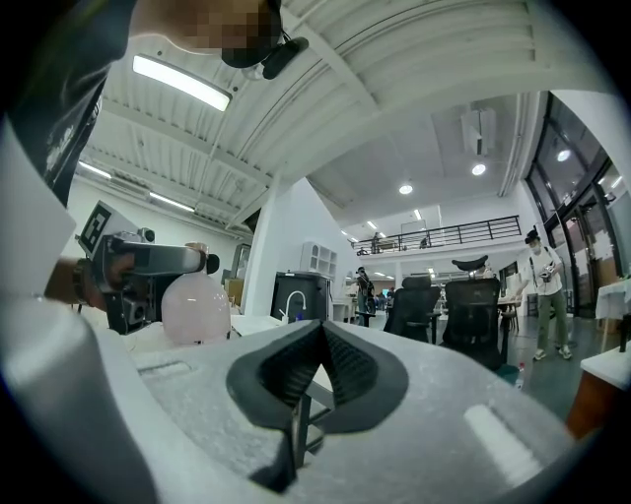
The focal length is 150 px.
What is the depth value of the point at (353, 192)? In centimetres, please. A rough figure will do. 685
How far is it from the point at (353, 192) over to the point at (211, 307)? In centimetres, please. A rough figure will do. 749
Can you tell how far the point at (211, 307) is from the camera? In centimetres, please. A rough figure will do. 13
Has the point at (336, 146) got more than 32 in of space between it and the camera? yep
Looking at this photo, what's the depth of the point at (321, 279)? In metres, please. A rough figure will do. 1.72
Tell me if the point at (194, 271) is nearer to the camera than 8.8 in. yep
